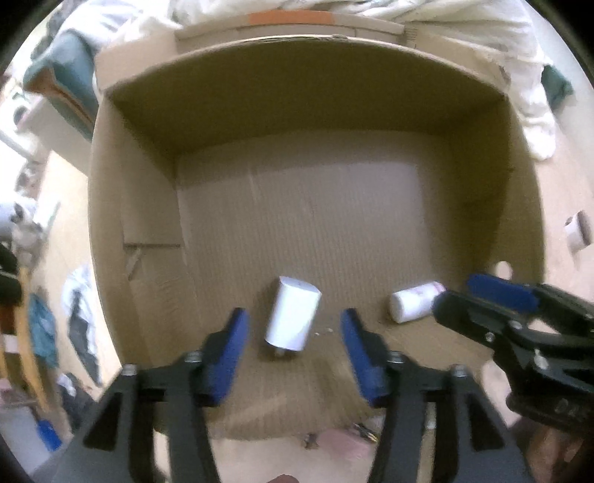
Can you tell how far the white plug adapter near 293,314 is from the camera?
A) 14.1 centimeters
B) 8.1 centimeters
A
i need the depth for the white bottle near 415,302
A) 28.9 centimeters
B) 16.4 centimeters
B
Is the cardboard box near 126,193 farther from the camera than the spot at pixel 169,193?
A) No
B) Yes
A
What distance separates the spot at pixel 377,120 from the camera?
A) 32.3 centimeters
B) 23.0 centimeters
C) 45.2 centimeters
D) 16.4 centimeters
D
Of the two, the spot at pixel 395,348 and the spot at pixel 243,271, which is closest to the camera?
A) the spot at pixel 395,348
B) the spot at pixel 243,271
A
